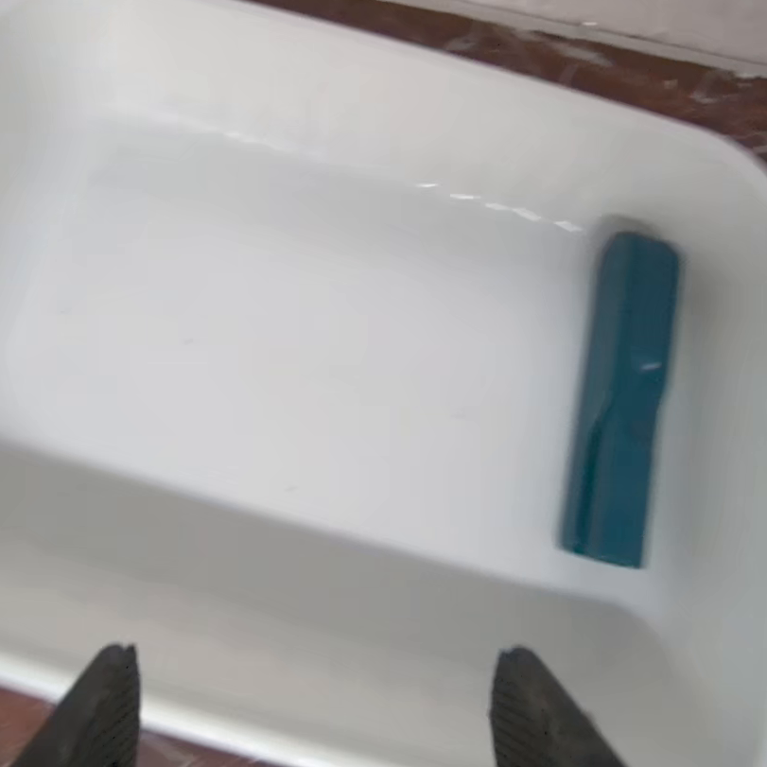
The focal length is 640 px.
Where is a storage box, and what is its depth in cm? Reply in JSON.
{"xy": [255, 328], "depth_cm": 30.5}
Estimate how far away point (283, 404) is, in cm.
29.7
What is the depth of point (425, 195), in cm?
32.5
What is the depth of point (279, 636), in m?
0.269
